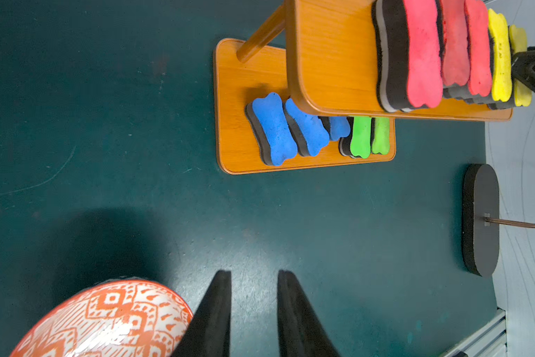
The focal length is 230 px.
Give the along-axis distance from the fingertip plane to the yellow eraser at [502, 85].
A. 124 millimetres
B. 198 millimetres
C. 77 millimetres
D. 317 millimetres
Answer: A
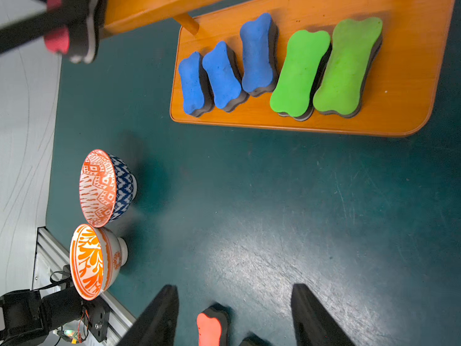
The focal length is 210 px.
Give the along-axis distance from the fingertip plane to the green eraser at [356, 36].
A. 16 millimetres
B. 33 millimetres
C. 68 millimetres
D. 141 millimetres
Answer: D
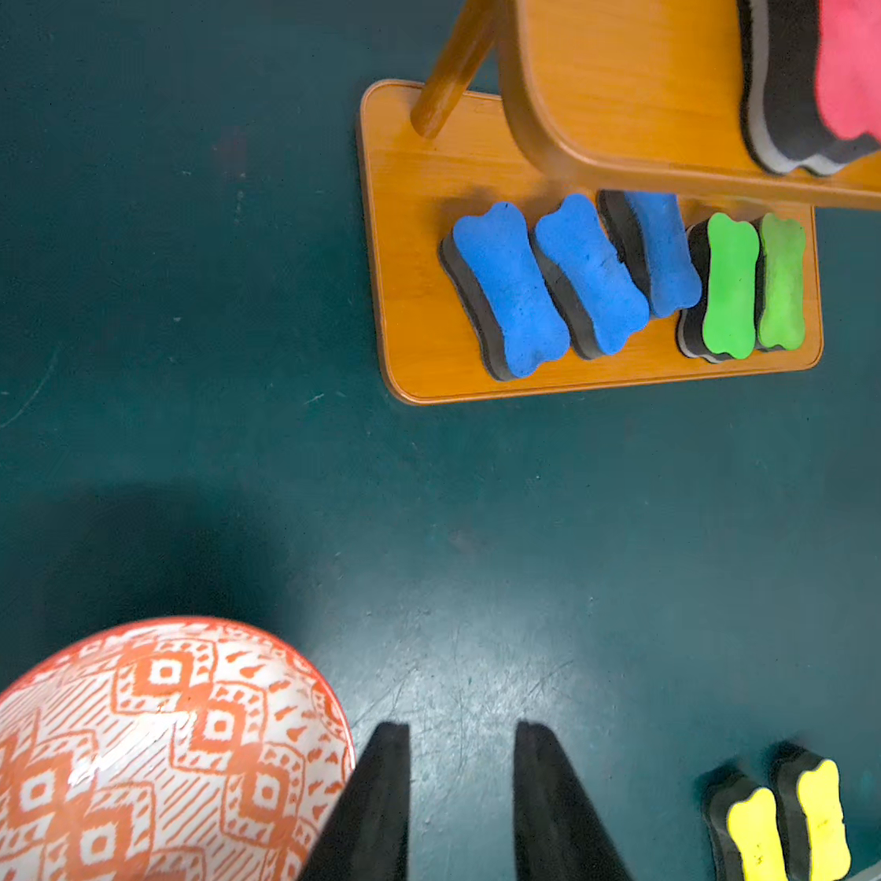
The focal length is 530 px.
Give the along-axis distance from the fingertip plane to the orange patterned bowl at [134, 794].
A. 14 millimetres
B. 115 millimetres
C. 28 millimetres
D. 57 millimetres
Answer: D
